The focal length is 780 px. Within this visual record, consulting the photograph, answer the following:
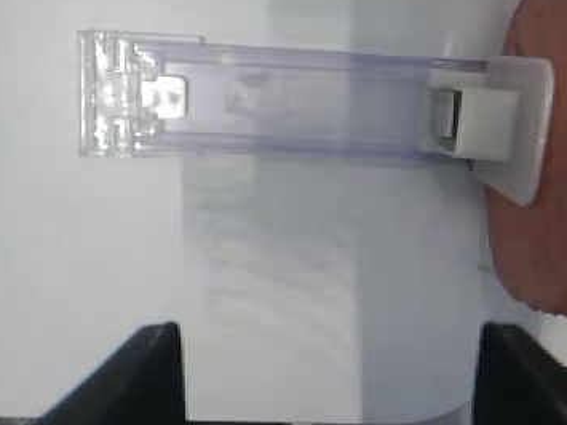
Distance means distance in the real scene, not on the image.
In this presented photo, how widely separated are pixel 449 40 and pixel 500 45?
0.055 feet

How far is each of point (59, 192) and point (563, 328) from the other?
177mm

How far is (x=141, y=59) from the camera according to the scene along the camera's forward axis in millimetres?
245

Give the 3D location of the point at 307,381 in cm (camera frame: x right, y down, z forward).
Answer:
(0.8, 5.8, 27.4)

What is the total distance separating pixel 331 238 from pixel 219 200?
0.039 m

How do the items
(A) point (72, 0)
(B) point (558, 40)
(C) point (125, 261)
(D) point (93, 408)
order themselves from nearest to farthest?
(D) point (93, 408) → (B) point (558, 40) → (A) point (72, 0) → (C) point (125, 261)

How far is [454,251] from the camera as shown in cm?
26.3

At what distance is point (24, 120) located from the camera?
24.9 centimetres

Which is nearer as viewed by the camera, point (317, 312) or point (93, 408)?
point (93, 408)

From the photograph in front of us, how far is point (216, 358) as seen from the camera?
0.889 ft

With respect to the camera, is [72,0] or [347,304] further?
[347,304]

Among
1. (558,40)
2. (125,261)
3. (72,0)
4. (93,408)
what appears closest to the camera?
(93,408)

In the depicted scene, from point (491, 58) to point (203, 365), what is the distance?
0.457 feet

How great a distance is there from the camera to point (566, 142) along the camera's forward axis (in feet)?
0.591

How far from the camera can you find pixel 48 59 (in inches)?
9.63

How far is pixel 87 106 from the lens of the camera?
0.248 metres

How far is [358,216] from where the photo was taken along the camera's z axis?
25.9 cm

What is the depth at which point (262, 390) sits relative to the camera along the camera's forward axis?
0.275m

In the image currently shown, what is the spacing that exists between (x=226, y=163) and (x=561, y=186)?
11.1 centimetres

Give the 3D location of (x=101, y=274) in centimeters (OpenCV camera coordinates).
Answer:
(-5.9, 2.0, 26.2)

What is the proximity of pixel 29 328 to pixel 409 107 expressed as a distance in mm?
144

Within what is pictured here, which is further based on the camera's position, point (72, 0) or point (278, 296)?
point (278, 296)

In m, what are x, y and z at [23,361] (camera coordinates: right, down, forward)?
(-0.086, 0.049, 0.269)
